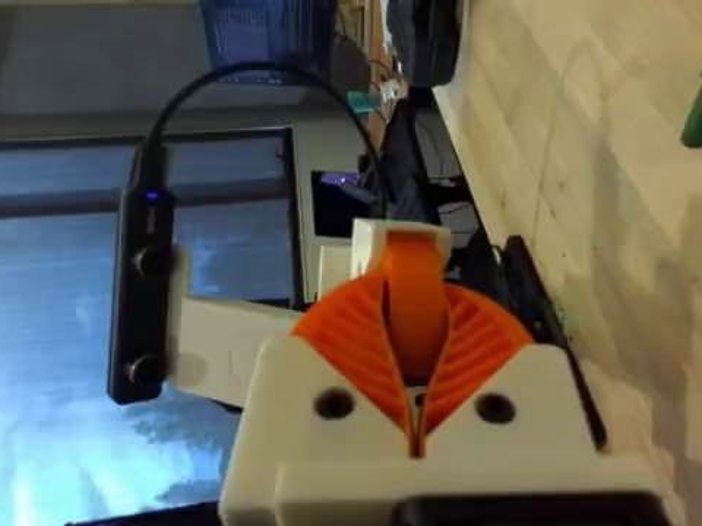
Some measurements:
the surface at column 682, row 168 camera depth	0.3m.
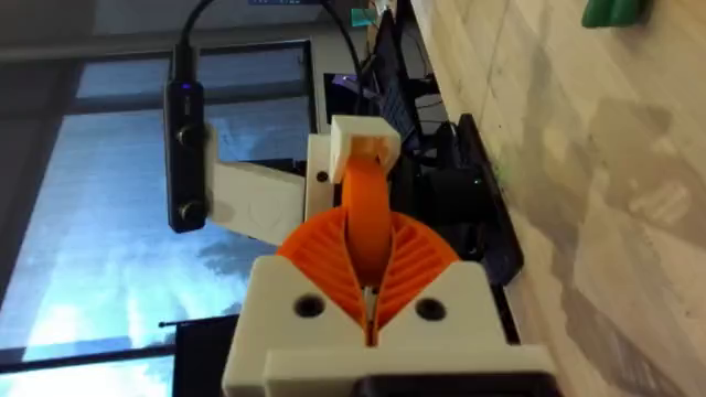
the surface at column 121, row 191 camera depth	1.9m.
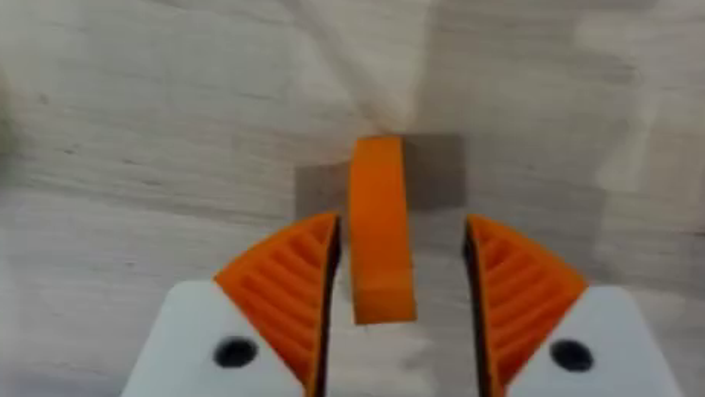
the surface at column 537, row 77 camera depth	0.2m.
